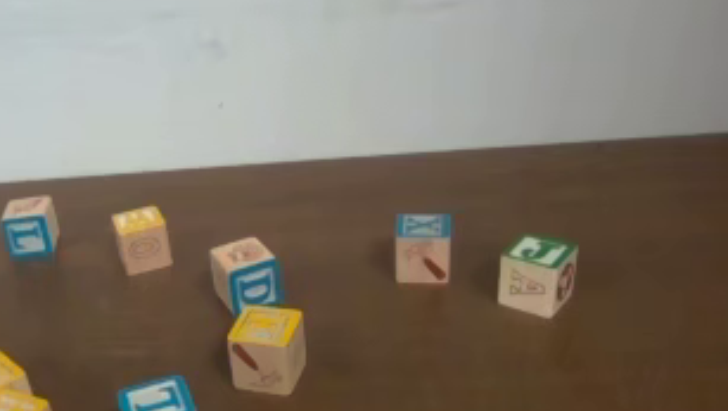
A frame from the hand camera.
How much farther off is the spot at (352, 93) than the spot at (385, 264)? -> ~13.8 cm
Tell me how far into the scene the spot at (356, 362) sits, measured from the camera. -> ~39.7 cm
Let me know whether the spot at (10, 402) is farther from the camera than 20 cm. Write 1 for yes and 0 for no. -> 1
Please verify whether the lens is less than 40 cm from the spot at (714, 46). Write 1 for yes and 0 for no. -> 0
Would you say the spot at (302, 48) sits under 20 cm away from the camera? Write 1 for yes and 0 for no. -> 0
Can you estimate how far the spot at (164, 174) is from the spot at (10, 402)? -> ~32.8 cm
